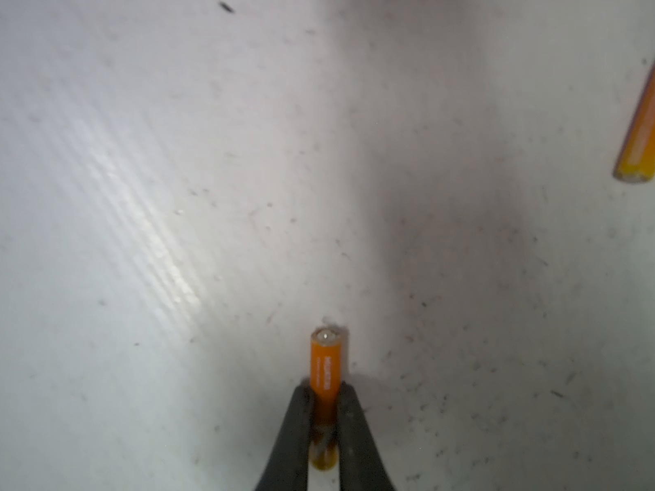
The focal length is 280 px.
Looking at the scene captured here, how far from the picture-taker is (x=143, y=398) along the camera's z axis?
0.086 metres

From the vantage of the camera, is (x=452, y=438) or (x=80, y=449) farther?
(x=452, y=438)

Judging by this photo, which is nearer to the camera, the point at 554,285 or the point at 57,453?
the point at 57,453

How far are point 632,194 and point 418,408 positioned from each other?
0.389 feet

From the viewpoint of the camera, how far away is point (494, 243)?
0.104 meters

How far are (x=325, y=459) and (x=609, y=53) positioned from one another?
171 millimetres

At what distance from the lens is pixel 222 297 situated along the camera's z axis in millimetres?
87

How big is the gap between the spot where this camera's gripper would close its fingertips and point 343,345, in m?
0.018

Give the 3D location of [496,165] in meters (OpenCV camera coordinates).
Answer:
(0.061, -0.027, 0.100)

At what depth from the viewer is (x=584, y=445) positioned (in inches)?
5.02

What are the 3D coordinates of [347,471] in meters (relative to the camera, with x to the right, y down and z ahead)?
(0.005, 0.049, 0.064)

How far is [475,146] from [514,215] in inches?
1.15

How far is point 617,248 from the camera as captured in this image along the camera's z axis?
0.379 feet

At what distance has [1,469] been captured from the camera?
0.266 feet

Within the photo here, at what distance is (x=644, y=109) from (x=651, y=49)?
0.023 m

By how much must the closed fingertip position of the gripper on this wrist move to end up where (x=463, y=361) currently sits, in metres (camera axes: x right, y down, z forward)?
(0.055, -0.007, 0.013)

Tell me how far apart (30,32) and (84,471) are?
4.64 inches

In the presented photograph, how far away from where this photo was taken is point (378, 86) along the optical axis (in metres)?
0.087

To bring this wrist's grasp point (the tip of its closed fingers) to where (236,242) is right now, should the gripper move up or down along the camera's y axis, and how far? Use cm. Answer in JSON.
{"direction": "up", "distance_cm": 5.0}

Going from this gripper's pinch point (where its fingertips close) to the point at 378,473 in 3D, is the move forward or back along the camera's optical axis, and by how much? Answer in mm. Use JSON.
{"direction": "back", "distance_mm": 34}

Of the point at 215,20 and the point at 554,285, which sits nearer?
the point at 215,20

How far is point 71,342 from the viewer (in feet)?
0.261

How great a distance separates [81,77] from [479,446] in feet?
0.593

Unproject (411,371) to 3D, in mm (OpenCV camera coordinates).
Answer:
(31, 44, 105)

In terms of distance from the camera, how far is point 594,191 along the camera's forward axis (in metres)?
0.109
